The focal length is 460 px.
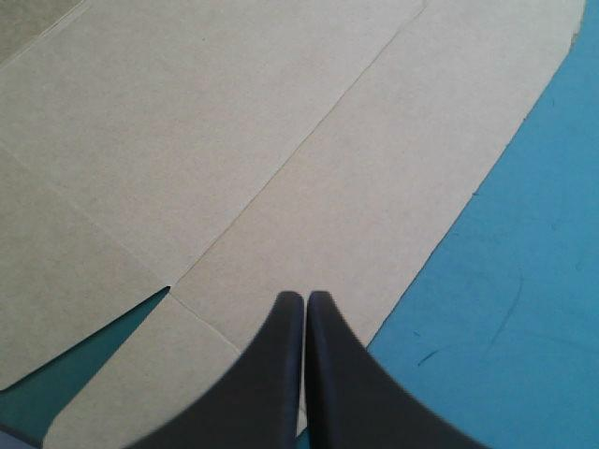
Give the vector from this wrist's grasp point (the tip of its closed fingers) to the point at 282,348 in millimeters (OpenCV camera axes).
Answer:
(-4, -4, -33)

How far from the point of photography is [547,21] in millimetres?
310

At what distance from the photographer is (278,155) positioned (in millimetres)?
274

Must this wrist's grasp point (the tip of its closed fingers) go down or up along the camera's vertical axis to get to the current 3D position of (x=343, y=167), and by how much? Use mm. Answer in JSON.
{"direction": "up", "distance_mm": 52}

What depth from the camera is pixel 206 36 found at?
0.315 metres

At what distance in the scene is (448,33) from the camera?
1.014 feet

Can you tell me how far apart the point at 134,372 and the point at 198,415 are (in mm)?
179

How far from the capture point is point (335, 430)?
63mm

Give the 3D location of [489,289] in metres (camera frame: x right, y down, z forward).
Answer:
(0.097, 0.044, 0.237)

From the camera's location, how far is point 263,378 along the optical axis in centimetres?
7.9

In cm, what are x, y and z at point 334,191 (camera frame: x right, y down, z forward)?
(2.1, -0.7, 26.3)

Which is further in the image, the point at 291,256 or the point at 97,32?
the point at 97,32

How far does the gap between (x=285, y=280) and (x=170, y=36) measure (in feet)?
0.617

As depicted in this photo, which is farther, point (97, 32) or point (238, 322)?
point (97, 32)

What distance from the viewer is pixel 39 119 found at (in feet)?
0.948

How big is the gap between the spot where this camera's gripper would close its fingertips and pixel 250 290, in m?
0.122

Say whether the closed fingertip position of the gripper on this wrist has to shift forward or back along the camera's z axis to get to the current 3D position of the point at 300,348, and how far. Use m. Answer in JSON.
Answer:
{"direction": "back", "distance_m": 0.028}

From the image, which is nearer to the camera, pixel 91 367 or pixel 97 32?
pixel 91 367

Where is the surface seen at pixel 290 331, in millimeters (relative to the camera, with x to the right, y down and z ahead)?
(-1, 27, 96)

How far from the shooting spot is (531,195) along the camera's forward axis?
257mm

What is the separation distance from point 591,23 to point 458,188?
15.8cm

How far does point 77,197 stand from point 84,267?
0.043m

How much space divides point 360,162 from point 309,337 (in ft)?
0.604

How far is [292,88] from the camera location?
11.59 inches

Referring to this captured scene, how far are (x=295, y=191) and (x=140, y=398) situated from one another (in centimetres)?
13.0
